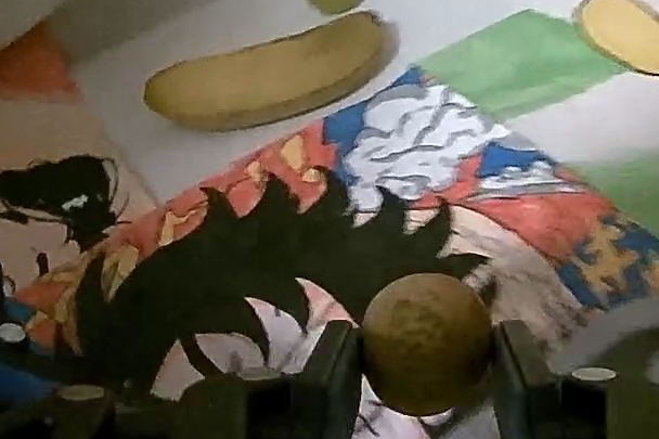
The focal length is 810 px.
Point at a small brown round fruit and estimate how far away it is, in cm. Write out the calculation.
Position in the image: (427, 361)
Opposite edges: (421, 273), (434, 414)
Size in pixels = sqrt((434 - 421)**2 + (414 - 273)**2) = 142 px
Physical size ~ 2.6 cm
Depth = focal length * physical size / size in pixels = 810 * 2.6 / 142 = 14.8 cm
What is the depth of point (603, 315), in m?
0.237
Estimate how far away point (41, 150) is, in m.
0.343
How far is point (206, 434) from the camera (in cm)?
8.2
